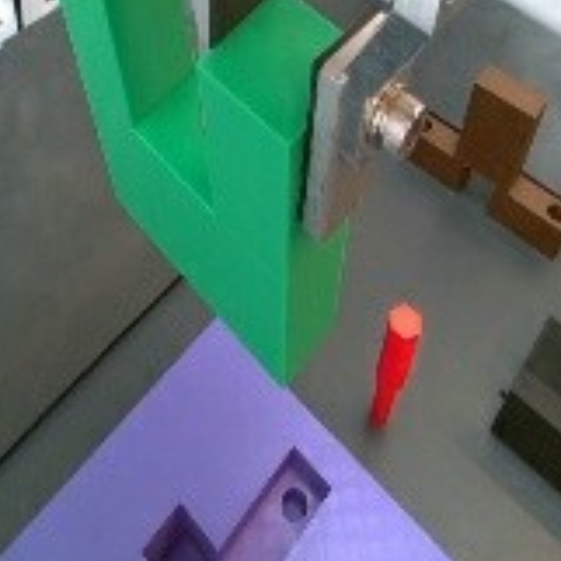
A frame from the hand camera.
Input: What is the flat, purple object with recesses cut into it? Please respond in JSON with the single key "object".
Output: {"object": "board"}
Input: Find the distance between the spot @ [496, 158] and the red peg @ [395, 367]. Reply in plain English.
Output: Estimated: 23.7 centimetres.
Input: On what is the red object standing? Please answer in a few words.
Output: On the grey surface
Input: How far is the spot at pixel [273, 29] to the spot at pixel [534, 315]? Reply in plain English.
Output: They're about 44.9 centimetres apart.
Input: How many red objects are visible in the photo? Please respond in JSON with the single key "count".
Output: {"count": 1}
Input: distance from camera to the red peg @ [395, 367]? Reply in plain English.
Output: Looks like 39.6 centimetres.
